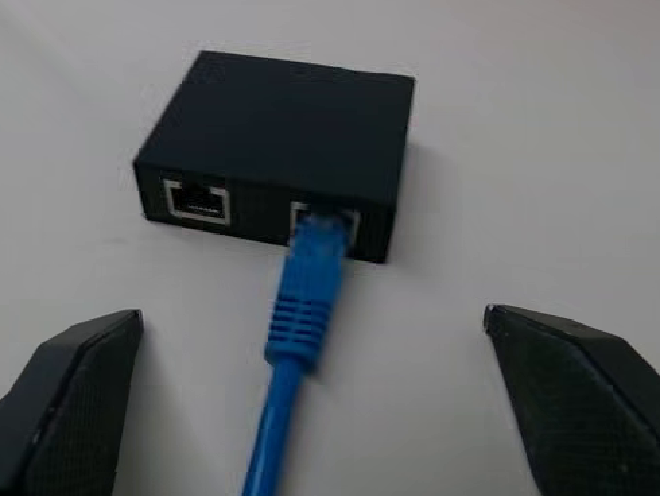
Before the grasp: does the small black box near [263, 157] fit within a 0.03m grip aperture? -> no
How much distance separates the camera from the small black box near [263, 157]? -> approximately 11.4cm
